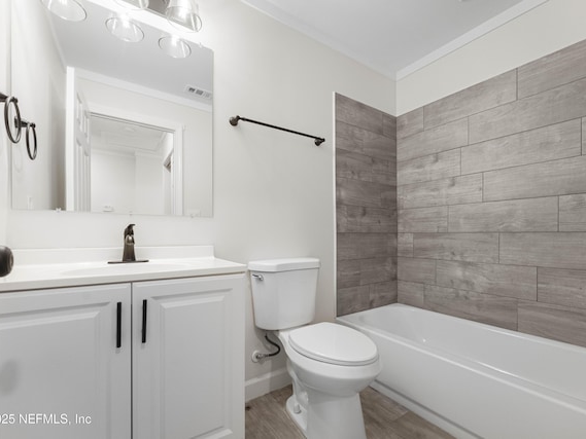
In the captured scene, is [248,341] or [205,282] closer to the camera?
[205,282]

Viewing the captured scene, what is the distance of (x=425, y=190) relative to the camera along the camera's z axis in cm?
230

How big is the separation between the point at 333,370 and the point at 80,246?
125 centimetres

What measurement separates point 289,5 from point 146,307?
195cm

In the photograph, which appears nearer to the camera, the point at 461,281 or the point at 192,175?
the point at 192,175

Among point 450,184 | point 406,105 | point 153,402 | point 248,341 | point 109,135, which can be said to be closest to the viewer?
point 153,402

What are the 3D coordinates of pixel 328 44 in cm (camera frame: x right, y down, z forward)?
(27, -132, 214)

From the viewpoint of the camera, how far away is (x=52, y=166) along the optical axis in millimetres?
1317

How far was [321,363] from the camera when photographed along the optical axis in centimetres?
123

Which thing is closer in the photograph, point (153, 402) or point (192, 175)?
point (153, 402)

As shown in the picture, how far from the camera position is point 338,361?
3.93ft

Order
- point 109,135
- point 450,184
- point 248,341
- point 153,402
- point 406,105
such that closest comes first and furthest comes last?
point 153,402 < point 109,135 < point 248,341 < point 450,184 < point 406,105

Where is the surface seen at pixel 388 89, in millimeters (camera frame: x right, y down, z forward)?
(872, -1173, 2536)

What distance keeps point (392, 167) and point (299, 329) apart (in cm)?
169

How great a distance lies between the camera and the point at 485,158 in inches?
75.6

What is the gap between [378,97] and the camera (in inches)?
96.8

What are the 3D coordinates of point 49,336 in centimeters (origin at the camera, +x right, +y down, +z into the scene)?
(-71, 35, 88)

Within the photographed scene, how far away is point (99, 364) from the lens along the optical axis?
3.12 feet

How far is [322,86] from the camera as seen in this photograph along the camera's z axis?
2.13 meters

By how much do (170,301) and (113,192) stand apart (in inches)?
27.4

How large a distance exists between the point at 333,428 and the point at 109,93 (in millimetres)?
1913

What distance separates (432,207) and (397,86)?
3.90ft

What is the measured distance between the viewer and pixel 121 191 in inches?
57.0
